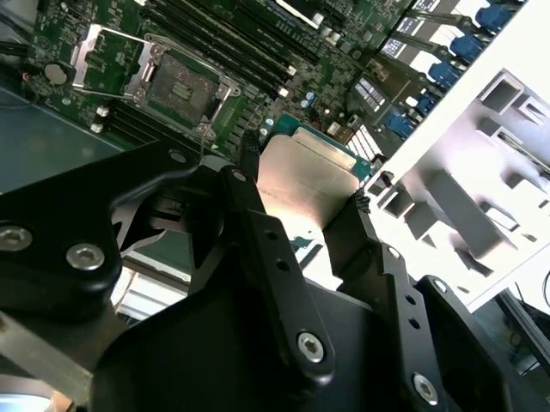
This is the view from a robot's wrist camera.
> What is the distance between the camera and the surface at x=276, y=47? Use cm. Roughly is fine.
32 centimetres or so.
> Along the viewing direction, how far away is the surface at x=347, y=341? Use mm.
Maybe 76 millimetres.
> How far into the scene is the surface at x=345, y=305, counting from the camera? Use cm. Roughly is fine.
It's about 9 centimetres away.
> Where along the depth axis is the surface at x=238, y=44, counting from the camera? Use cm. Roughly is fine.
Somewhere near 32 centimetres.
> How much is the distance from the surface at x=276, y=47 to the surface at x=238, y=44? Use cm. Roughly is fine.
Approximately 4 centimetres.
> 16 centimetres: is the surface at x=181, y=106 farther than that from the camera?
Yes.
